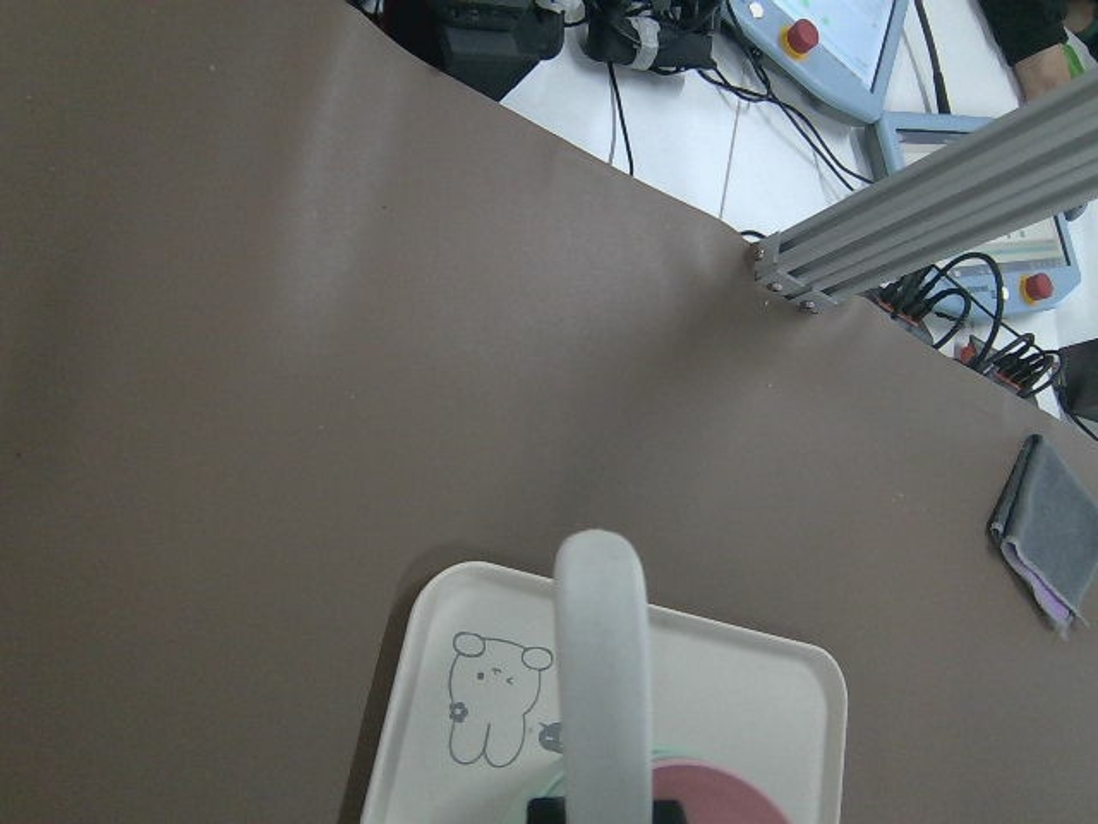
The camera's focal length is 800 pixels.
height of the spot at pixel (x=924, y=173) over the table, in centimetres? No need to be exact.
It's 14 cm up.
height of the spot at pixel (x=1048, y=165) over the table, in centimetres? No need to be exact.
It's 20 cm up.
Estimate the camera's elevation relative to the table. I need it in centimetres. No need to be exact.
The camera is at 40 cm.
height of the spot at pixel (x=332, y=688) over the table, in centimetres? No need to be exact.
It's 0 cm up.
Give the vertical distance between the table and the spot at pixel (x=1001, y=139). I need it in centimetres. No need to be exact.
Its height is 19 cm.
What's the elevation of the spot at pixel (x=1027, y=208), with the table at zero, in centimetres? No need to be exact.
Its height is 18 cm.
